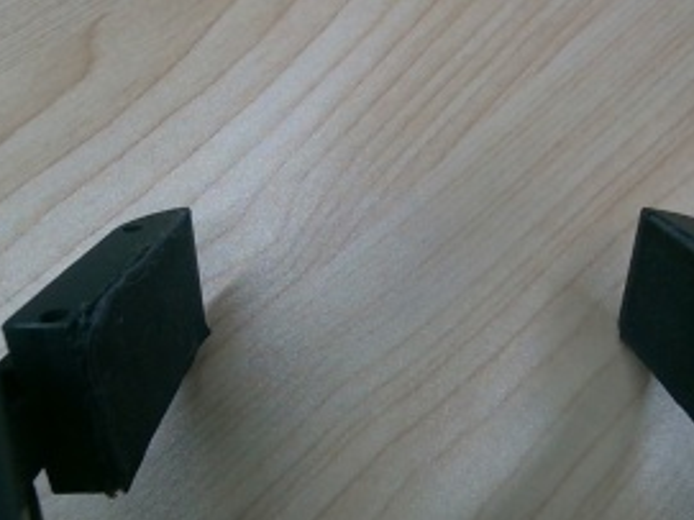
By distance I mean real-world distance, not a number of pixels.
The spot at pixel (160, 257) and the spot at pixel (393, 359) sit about 4.5 centimeters from each other.
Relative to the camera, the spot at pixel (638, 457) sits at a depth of 9.2 centimeters.
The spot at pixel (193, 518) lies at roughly 9.2 centimeters from the camera.
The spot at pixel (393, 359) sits 10.1 centimeters from the camera.
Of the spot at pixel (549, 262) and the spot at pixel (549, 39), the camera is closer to the spot at pixel (549, 262).
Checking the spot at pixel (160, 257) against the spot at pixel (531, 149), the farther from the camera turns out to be the spot at pixel (531, 149).
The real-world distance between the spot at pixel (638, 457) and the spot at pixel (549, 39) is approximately 9.5 centimeters.
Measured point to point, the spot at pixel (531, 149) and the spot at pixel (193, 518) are 9.6 centimeters apart.
